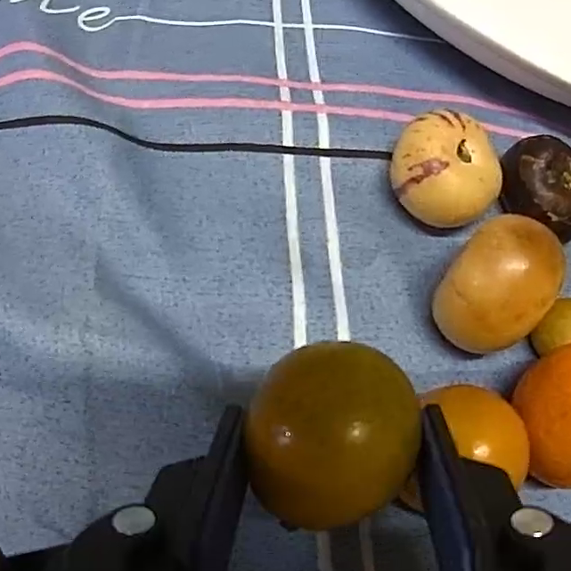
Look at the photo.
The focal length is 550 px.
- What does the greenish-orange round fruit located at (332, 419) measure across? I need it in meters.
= 0.035
